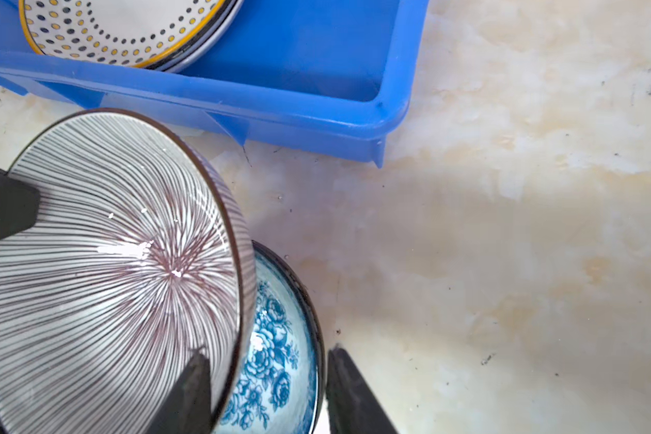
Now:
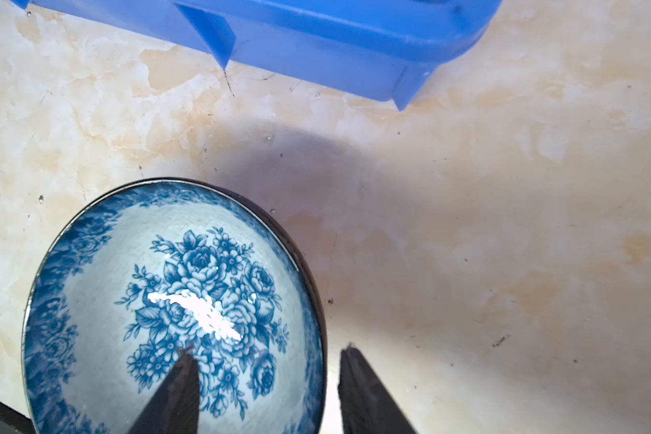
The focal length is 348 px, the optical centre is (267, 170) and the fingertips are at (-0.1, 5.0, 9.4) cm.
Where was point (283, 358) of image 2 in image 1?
[295, 373]
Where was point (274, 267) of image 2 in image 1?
[284, 298]
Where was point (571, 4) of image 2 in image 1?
[510, 75]
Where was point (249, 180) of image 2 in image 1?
[266, 232]
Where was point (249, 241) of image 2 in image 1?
[265, 278]
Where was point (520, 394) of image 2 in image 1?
[512, 407]
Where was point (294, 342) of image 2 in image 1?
[302, 359]
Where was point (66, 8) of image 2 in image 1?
[124, 110]
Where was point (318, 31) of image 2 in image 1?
[297, 124]
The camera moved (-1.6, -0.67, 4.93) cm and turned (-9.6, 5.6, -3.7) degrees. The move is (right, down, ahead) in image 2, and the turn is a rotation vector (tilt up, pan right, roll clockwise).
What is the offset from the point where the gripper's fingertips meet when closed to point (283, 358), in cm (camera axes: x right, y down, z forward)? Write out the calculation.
Same point in image 1: (295, 373)
Lens distortion: small
With the camera's turn undone = (295, 373) rotated by (9.6, -5.6, 3.7) degrees = (250, 301)
Shift in y = 301 - 358 = -57 px
Pixels from centre = 301 - 170 = 131 px
Depth = (focal length * move down - pixels from centre * move ahead) / shift = (348 * (-0.67) - 131 * 4.93) / (-57) = (-233.16 - 645.83) / (-57) = -878.99 / (-57) = 15.4 cm
Right of the camera: about 0.7 cm
Down from the camera: about 7.8 cm
From the fingertips = (right, down, depth) - fingertips = (0.7, 7.8, 15.4) - (-0.1, 5.0, 9.4) = (0.8, 2.8, 6.0) cm
Between the fingers? no
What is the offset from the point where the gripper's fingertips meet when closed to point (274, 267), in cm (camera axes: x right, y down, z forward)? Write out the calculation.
Same point in image 1: (284, 298)
Lens distortion: small, but non-square pixels can throw off triangulation
Estimated depth: about 14.9 cm
Right of the camera: about 0.3 cm
Down from the camera: about 3.9 cm
From the fingertips = (right, down, depth) - fingertips = (0.3, 3.9, 14.9) - (-0.1, 5.0, 9.4) = (0.4, -1.1, 5.5) cm
Between the fingers? no
